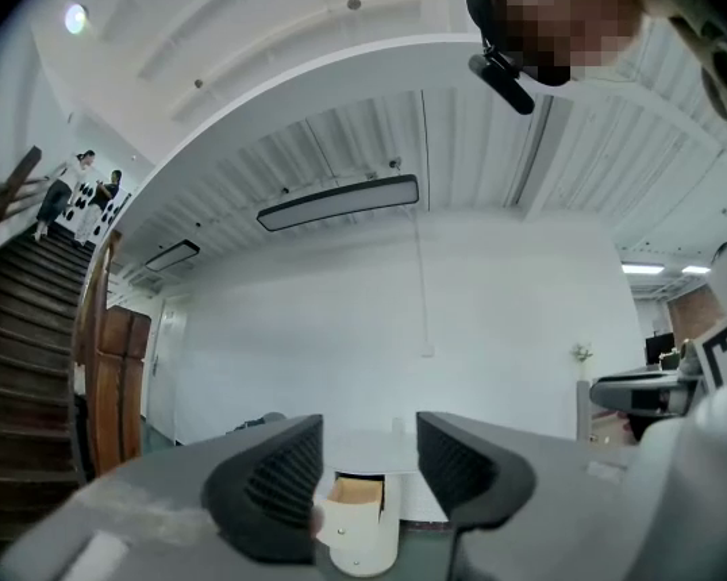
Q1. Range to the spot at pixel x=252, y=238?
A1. Looks like 2.18 m.

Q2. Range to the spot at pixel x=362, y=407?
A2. Looks like 1.30 m.

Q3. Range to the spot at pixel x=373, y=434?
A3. Looks like 1.15 m.

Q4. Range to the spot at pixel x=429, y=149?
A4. Looks like 1.23 m.

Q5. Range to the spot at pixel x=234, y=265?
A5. Looks like 2.27 m.

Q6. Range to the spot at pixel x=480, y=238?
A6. Looks like 1.55 m.

